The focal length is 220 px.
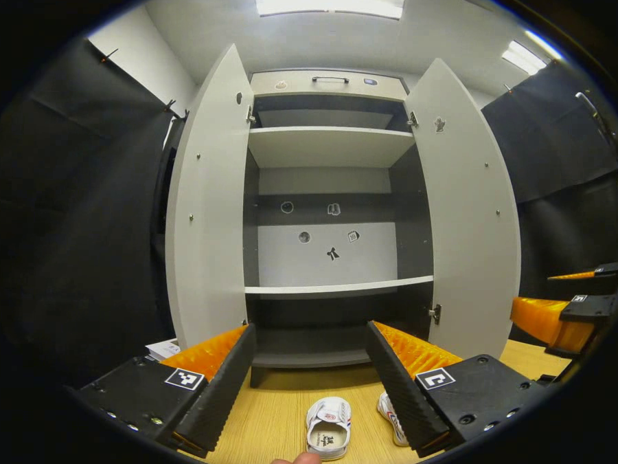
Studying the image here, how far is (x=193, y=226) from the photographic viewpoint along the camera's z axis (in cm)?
24.3

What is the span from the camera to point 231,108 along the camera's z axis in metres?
0.342

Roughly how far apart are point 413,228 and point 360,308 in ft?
1.074

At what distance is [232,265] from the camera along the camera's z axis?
14.77 inches

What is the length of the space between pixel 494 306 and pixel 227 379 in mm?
389

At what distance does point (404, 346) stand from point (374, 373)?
51.5cm

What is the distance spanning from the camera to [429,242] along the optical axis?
1.560ft

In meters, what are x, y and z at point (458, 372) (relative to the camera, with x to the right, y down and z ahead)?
(0.063, 0.068, 0.058)

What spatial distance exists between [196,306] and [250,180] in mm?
443

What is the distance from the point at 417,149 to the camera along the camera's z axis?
501mm

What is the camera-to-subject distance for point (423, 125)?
43.5 cm

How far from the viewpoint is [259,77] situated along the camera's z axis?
523 mm

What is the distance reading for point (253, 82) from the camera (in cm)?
51.7

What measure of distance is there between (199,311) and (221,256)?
0.393 feet

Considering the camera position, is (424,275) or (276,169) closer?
(424,275)

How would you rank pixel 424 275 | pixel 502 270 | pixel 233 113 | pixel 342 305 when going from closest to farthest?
pixel 502 270 < pixel 233 113 < pixel 424 275 < pixel 342 305

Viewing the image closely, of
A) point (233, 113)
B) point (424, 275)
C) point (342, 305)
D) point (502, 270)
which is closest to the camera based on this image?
point (502, 270)

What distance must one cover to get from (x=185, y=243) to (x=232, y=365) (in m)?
0.172

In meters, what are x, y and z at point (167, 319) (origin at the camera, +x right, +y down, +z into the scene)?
(-0.583, 0.402, 0.696)

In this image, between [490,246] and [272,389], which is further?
[272,389]

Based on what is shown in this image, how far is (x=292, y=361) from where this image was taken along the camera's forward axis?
402 millimetres

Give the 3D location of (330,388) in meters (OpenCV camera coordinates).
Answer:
(0.047, 0.431, 0.405)

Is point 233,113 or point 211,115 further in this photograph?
point 233,113
